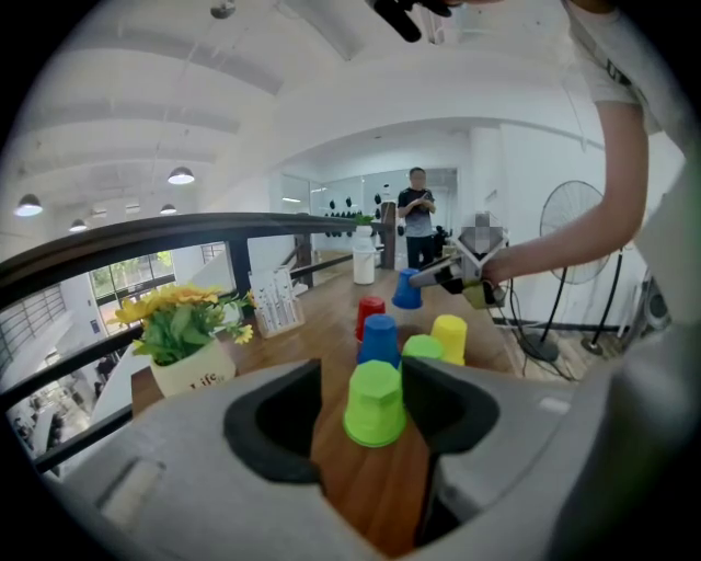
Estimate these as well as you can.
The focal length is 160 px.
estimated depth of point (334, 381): 22.1 cm
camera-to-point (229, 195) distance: 300.4 cm
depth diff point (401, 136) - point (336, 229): 184.9 cm
